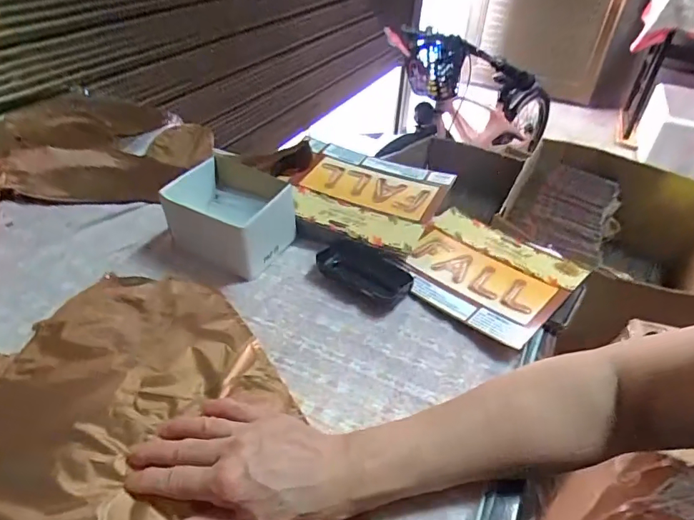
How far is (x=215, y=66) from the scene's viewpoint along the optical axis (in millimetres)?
1086

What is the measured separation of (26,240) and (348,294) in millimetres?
384

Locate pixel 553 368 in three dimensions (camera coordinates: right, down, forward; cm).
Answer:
(16.2, 8.5, 35.6)

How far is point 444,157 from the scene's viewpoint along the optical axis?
128.3 cm

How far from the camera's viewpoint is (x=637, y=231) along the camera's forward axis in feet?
4.002

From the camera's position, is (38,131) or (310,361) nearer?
(310,361)

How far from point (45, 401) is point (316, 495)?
256 millimetres

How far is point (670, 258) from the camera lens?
3.974 ft

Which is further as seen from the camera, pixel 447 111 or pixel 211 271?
pixel 447 111

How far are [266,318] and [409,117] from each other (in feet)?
7.693

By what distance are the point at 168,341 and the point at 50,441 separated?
0.118 metres

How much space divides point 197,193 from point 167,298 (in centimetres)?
12.5

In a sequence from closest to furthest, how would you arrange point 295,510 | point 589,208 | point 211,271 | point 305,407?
point 295,510, point 305,407, point 211,271, point 589,208

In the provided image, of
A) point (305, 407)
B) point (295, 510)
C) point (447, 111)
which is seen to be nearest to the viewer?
point (295, 510)

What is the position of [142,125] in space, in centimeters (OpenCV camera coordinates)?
(-34.7, -23.0, 81.9)

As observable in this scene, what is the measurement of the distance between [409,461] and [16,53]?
814mm

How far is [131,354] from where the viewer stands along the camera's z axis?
0.450m

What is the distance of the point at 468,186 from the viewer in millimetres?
1320

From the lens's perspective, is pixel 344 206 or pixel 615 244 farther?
pixel 615 244

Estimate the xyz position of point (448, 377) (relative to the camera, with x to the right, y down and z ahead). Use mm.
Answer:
(96, 111, 434)

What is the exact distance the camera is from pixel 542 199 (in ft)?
3.672

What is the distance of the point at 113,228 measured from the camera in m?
0.580

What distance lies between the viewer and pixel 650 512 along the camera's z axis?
615 millimetres
